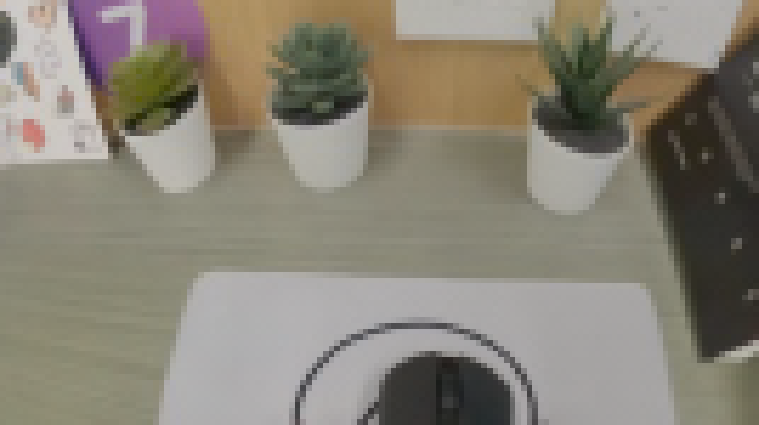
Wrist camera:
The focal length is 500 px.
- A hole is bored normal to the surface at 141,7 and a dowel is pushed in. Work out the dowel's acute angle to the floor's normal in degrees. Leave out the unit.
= 87
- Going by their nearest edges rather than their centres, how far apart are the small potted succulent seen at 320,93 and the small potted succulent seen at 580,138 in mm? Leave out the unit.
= 87
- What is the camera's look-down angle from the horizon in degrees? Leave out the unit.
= 51
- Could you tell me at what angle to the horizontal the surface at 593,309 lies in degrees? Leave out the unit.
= 0
